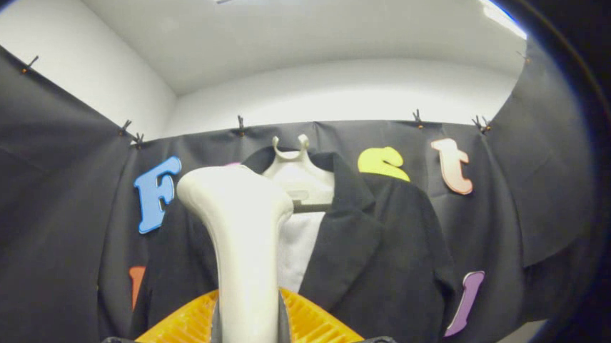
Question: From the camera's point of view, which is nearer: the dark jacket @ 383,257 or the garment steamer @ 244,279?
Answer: The garment steamer, by the look of it.

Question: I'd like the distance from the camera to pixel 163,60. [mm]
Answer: Around 1672 mm.

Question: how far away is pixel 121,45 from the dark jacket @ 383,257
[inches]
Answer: My estimate is 94.4 in.

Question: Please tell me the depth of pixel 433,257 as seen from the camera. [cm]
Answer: Pixel 433,257 sits about 23.3 cm away.

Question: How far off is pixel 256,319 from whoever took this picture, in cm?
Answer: Close to 8.9 cm.

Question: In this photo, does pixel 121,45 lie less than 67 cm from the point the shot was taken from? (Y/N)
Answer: N

